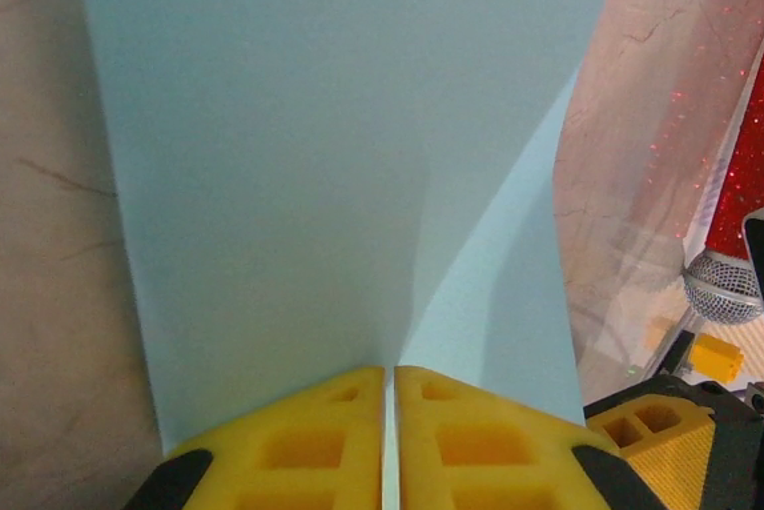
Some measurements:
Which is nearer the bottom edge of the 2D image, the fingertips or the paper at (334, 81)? The fingertips.
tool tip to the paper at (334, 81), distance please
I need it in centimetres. Roughly 5.7 centimetres.
